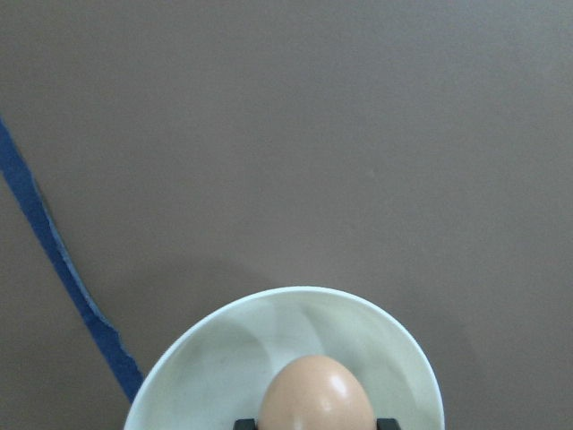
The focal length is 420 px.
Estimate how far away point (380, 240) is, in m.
0.20
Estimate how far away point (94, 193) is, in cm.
17.1
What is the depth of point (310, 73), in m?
0.19
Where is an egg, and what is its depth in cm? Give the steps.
Position in the image: (315, 394)
Edge pixels: (266, 392), (364, 392)
Size in the image = 364 − 266 = 98 px
Real size ≈ 3.7 cm
Distance = focal length × real size ÷ size in the image = 420 × 3.7 ÷ 98 = 15.9 cm
